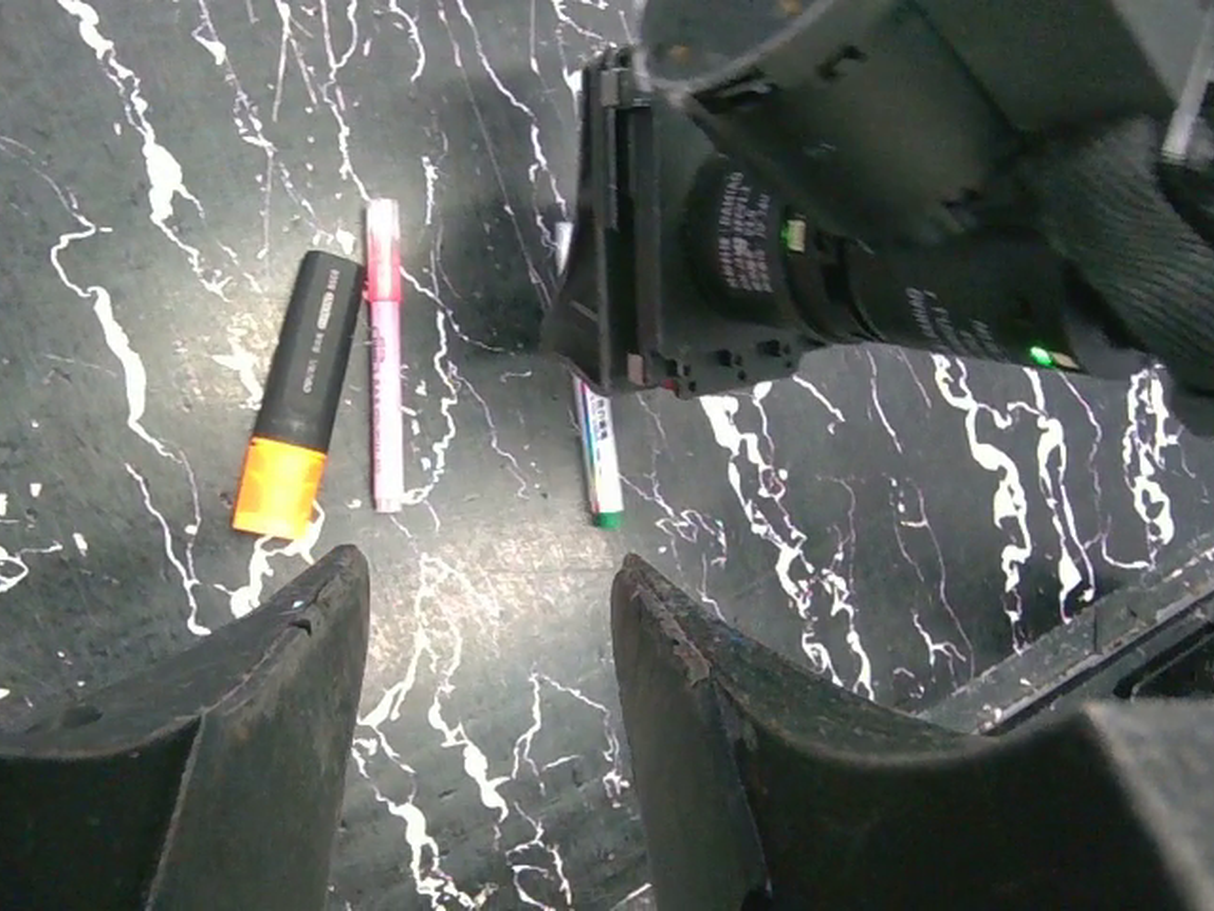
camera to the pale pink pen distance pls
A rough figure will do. 31 centimeters
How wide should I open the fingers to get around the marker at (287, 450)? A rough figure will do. 3 centimeters
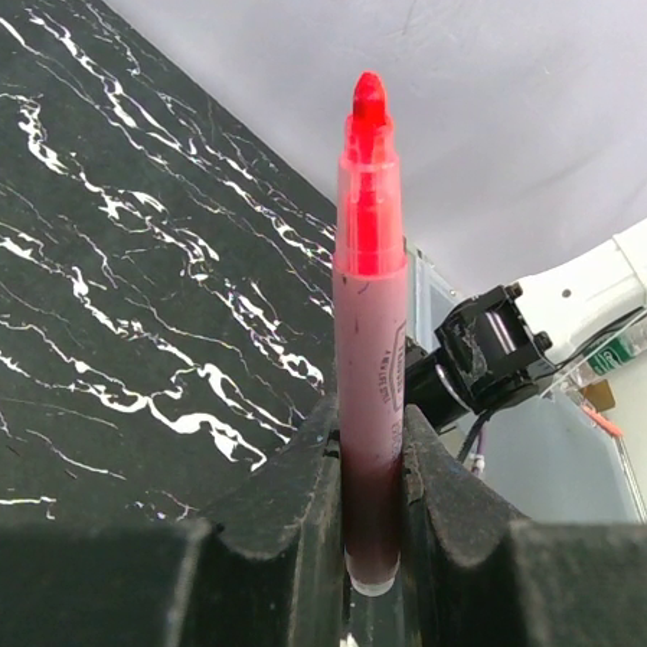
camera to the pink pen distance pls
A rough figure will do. 9 centimeters
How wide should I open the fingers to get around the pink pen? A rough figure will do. 1 centimeter
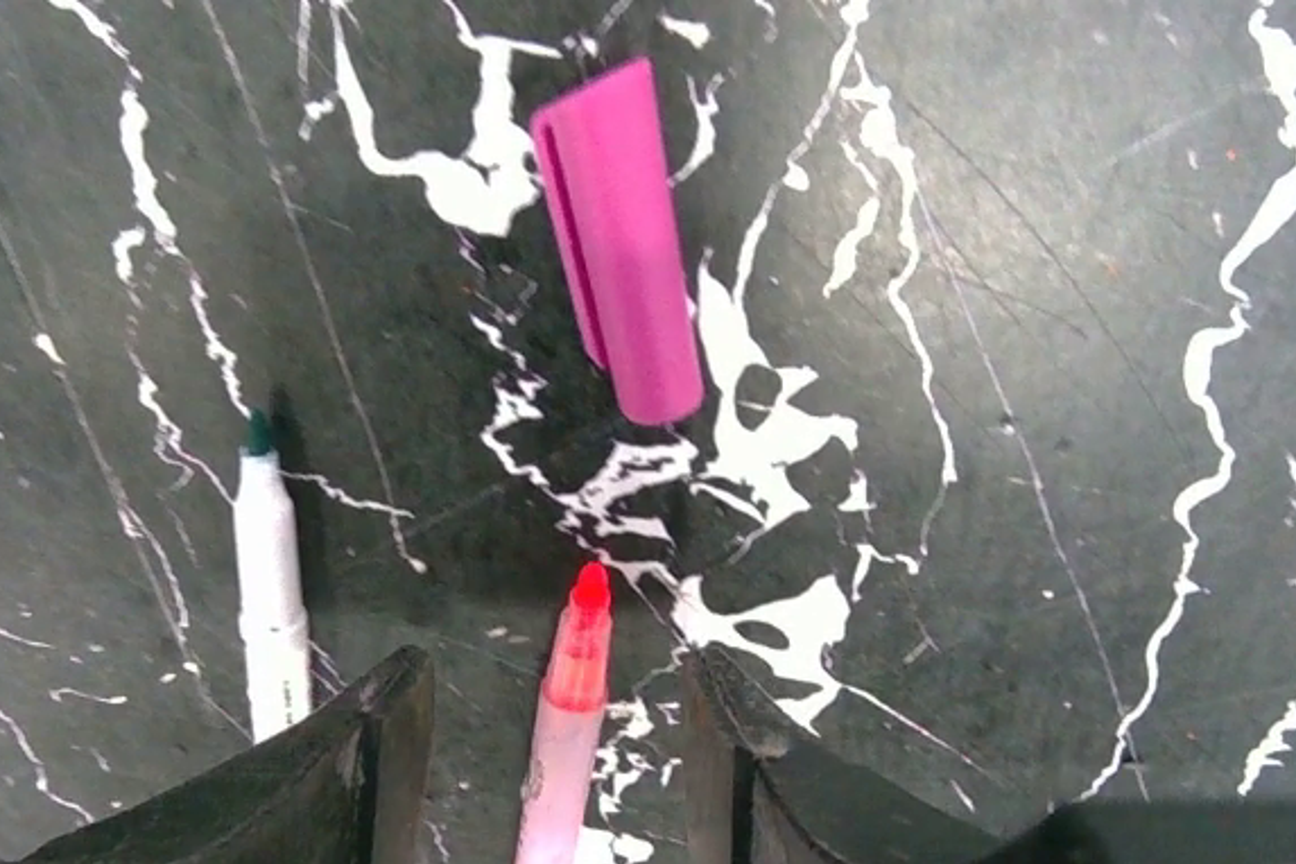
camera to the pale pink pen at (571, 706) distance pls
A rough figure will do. 16 centimeters
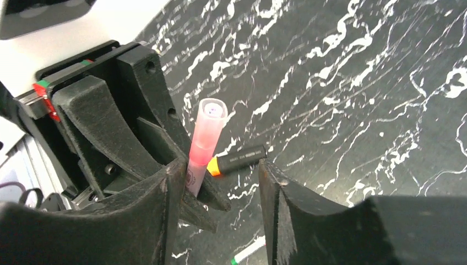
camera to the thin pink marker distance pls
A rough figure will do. 11 centimeters
